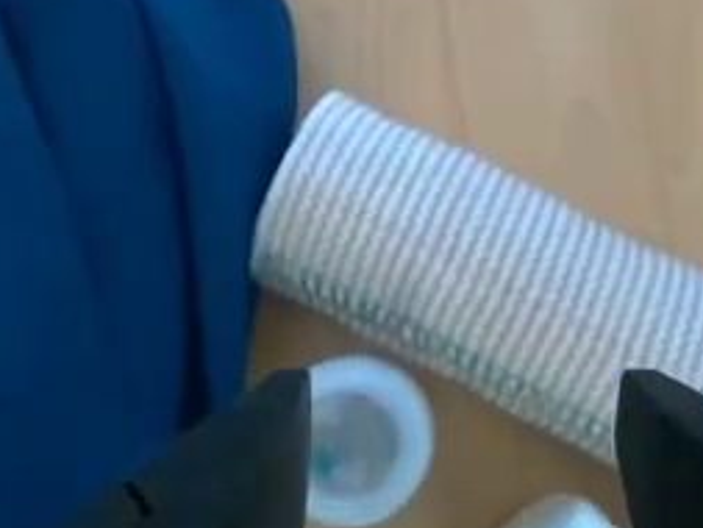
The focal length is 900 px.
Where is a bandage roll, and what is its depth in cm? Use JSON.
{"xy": [434, 251], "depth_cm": 18.1}
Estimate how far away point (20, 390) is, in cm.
15.8
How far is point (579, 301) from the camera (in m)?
0.18
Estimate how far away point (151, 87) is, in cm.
17.0
